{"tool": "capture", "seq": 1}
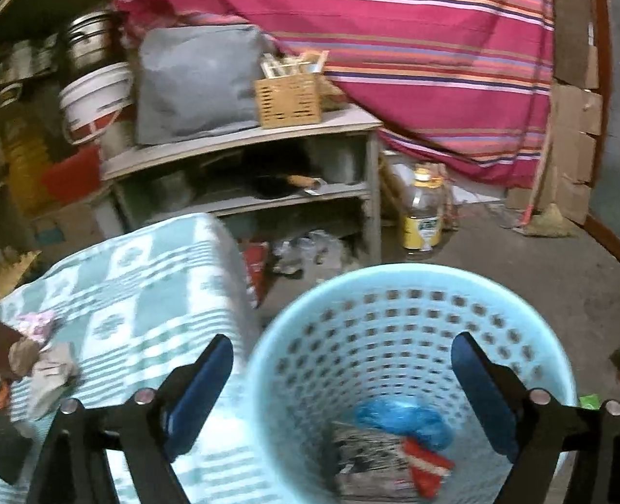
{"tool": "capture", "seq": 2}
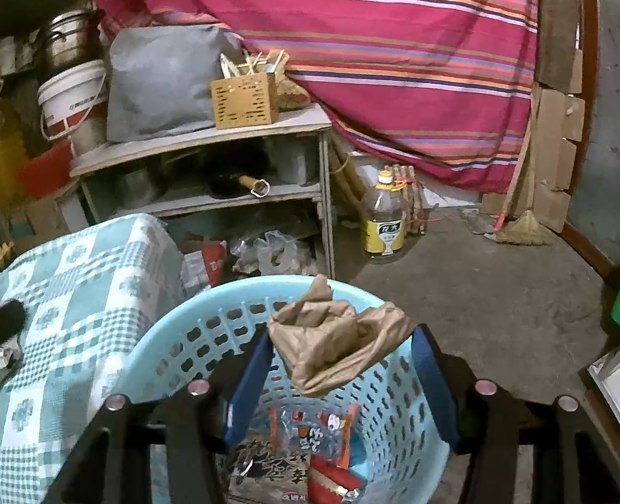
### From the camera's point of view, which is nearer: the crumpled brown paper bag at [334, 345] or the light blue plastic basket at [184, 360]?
The crumpled brown paper bag.

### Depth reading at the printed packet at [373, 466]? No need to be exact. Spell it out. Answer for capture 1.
Two hundred seventy millimetres.

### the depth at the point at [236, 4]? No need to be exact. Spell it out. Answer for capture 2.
Seven hundred fifteen millimetres.

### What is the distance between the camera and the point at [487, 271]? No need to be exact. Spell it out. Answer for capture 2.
Nine hundred ninety-one millimetres.

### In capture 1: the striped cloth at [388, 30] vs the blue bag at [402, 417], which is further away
The striped cloth.

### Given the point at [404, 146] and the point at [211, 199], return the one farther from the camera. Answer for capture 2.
The point at [404, 146].

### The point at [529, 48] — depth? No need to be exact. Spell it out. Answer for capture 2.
Eight hundred six millimetres.

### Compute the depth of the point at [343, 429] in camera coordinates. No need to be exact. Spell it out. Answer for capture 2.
Three hundred twenty-six millimetres.

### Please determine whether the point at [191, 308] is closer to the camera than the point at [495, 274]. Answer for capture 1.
Yes.

